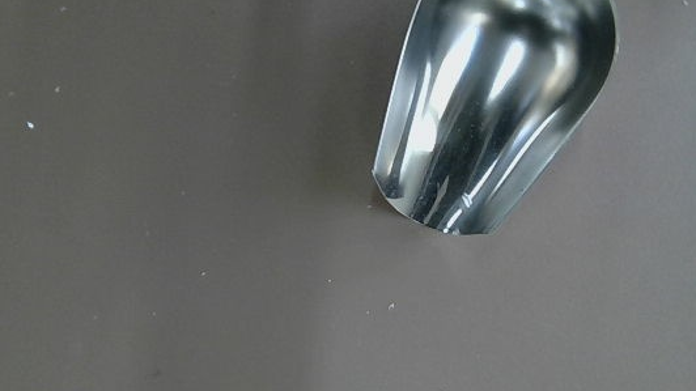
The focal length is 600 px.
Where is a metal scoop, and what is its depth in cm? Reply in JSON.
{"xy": [510, 42], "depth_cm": 30.3}
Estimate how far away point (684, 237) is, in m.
0.329
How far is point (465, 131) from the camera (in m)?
0.303
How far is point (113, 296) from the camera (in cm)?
32.0
